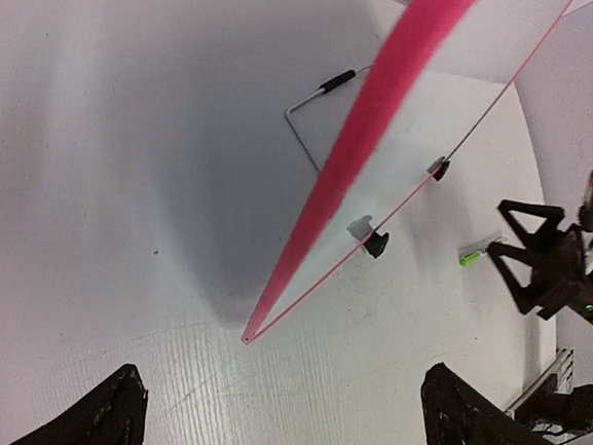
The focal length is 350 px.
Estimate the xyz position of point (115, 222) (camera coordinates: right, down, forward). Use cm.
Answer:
(-13.8, 0.1, 24.4)

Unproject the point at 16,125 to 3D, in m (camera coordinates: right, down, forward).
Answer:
(-0.223, -0.075, 0.209)

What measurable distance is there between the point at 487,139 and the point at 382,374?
43.3cm

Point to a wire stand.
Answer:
(338, 81)

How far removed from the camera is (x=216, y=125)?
0.296 m

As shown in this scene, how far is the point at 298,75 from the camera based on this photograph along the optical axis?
1.153 ft

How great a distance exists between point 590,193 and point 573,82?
555 mm

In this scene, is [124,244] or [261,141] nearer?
[124,244]

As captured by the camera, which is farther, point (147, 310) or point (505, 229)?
point (505, 229)

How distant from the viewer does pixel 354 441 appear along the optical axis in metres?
0.318

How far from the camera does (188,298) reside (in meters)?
0.264

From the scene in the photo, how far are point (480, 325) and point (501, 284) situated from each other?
0.290 ft

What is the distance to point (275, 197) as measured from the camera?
0.316 metres

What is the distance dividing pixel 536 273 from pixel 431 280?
0.484ft

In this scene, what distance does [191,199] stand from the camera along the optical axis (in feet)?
0.909

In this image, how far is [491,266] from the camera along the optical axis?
18.99 inches

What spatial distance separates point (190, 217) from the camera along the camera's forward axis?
0.901 feet

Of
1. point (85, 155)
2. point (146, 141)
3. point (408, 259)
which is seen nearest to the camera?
point (85, 155)
